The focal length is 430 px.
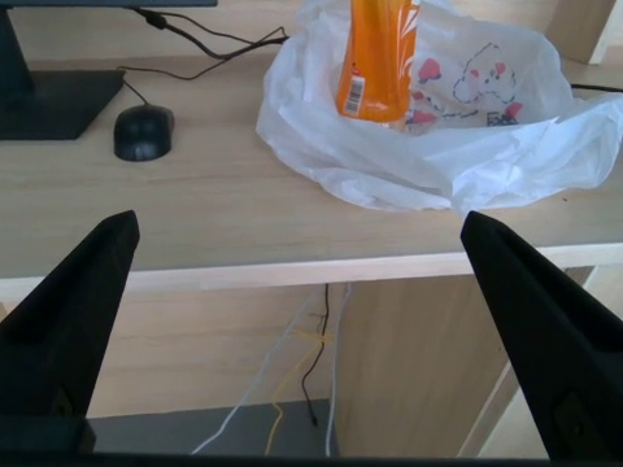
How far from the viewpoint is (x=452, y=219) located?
0.31 metres

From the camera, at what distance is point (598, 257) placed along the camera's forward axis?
303 millimetres

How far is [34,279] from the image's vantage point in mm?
240

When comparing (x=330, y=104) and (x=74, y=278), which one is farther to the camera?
(x=330, y=104)

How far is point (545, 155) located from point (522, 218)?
0.09 metres

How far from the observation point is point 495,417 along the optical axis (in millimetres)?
435

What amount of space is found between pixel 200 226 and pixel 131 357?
80.9cm

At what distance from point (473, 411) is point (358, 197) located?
298 mm

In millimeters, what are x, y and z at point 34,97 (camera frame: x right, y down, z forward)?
(-308, -151, 451)

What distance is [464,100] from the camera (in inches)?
18.58

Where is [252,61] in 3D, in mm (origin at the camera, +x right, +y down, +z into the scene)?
(-85, -246, 613)

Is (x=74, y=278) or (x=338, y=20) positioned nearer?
(x=74, y=278)

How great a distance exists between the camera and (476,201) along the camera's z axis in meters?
0.24

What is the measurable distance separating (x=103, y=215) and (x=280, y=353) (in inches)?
30.83

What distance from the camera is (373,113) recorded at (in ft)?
1.33

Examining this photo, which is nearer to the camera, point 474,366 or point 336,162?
point 336,162

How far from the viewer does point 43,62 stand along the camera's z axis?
0.59 m

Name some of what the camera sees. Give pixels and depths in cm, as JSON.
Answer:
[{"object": "bag", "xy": [443, 143], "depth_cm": 23.3}, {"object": "mouse", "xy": [144, 132], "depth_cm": 36.7}]
